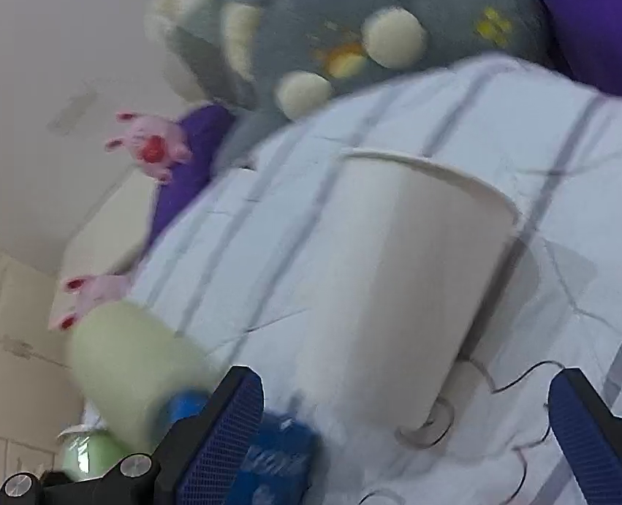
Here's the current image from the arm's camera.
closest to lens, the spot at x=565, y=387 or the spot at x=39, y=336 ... spot at x=565, y=387
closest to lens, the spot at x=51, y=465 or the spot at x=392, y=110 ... spot at x=392, y=110
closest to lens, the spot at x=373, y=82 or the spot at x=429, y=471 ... spot at x=429, y=471
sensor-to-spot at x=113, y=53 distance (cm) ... 101
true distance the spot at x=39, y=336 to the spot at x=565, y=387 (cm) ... 200
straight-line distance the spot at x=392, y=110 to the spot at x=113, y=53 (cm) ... 104
